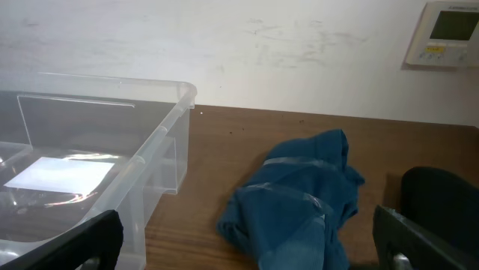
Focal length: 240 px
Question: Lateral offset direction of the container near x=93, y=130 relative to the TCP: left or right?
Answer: Left!

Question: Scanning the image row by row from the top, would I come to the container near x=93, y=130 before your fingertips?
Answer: Yes.

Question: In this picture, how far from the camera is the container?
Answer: Around 0.395 m.

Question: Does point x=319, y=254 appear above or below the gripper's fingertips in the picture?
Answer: Below.

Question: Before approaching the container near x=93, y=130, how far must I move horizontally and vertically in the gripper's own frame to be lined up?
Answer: Left: 0.237 m, then down: 0.087 m.

